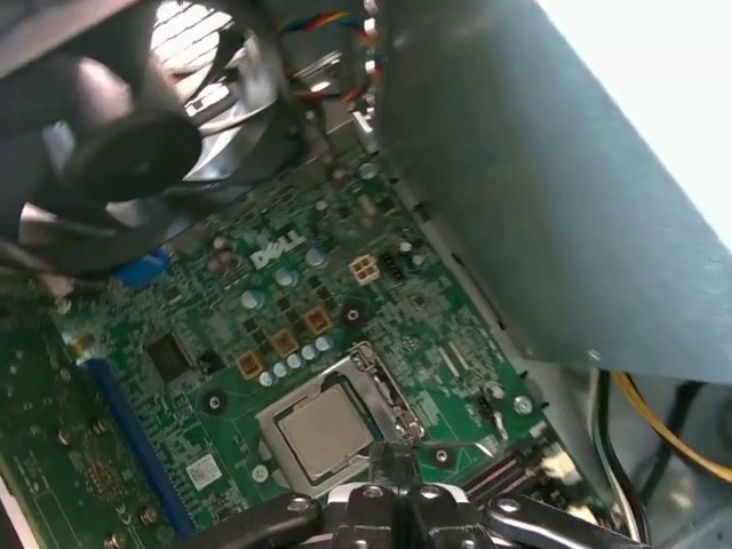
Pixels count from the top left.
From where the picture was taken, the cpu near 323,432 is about 20 centimeters away.
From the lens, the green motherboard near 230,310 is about 21 centimeters away.
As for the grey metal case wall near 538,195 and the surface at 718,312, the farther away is the grey metal case wall near 538,195.
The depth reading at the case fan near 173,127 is 12 centimeters.
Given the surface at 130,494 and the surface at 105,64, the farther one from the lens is the surface at 130,494.
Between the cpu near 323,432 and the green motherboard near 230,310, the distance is 7 centimeters.
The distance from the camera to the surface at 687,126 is 8 centimeters.
